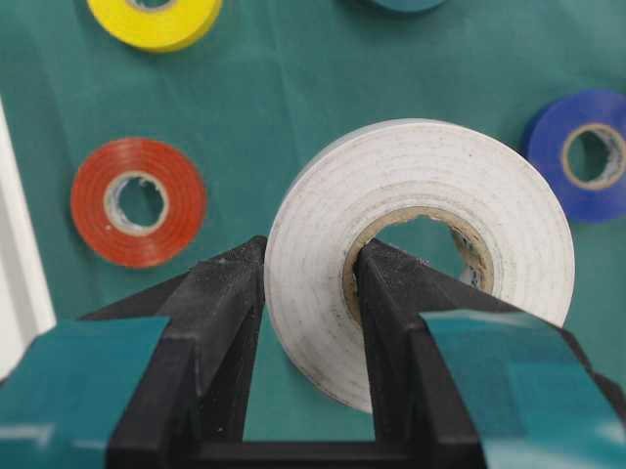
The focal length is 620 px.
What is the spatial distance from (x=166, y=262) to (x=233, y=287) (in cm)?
27.1

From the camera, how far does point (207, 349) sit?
0.096m

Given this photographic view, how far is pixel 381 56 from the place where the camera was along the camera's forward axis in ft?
1.213

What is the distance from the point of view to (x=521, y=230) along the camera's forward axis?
0.458ft

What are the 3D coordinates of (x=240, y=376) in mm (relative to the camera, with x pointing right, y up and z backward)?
(-14, -31, -132)

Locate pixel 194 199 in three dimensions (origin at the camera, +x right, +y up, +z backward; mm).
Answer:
(-64, 17, -361)

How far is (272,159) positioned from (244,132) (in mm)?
24

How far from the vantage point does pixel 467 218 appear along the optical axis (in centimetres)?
13.9

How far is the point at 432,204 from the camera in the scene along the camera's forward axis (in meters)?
0.139

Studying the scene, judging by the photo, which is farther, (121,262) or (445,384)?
(121,262)

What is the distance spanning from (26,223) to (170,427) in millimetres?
299

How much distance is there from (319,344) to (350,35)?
0.264 metres

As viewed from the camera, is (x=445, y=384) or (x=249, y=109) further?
(x=249, y=109)

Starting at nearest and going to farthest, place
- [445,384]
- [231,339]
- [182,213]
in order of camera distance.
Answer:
[445,384], [231,339], [182,213]

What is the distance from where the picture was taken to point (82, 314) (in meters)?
0.386

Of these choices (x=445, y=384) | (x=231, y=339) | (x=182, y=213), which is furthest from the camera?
(x=182, y=213)

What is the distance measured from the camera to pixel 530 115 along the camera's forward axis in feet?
1.221

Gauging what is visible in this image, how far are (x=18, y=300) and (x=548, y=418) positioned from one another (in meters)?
0.377

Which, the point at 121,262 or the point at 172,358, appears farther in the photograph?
the point at 121,262

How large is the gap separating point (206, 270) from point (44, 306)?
245 mm

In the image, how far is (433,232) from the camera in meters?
0.379

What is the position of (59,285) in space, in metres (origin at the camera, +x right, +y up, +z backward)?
(-0.152, -0.035, -0.385)

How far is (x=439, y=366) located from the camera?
0.083 metres
